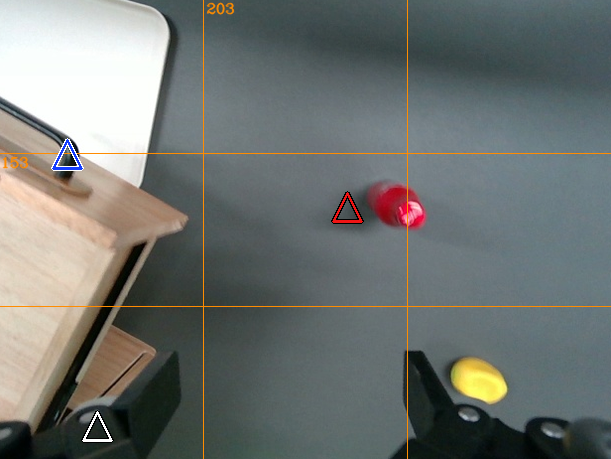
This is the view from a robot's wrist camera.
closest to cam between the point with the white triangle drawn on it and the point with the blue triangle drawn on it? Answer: It's the point with the white triangle drawn on it.
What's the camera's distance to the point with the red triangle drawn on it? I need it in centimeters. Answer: 56.6 cm or so.
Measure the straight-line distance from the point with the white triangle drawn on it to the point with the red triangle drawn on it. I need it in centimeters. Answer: approx 49.2 cm
